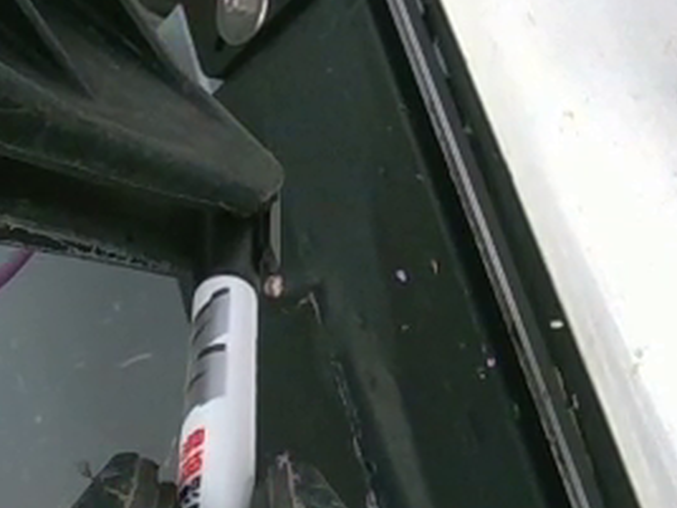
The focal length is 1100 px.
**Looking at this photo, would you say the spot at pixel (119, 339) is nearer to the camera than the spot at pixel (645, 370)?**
no

